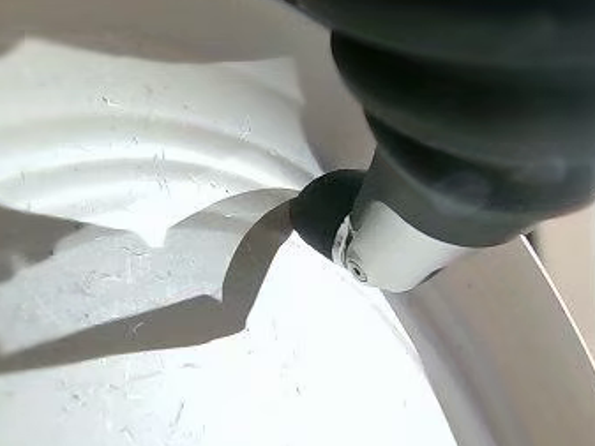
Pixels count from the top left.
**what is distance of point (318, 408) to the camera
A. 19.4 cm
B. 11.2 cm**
B.

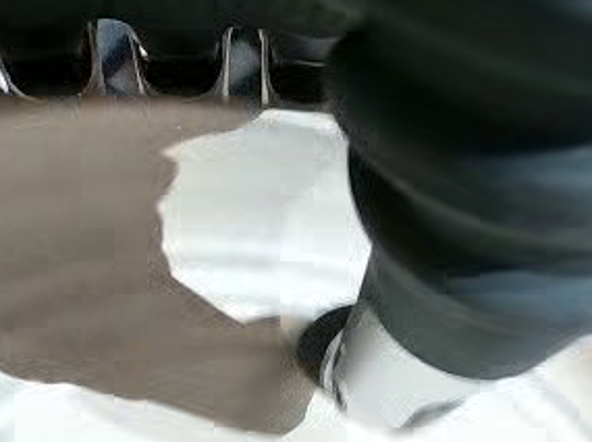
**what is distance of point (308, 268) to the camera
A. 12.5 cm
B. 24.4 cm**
A.

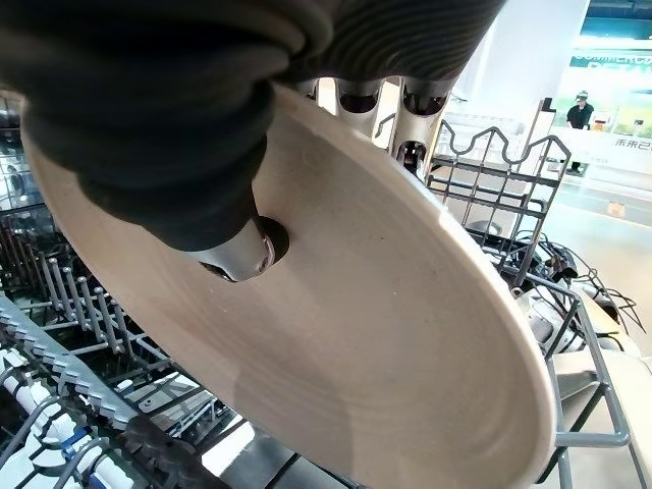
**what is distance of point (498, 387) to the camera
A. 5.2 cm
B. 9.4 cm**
B.

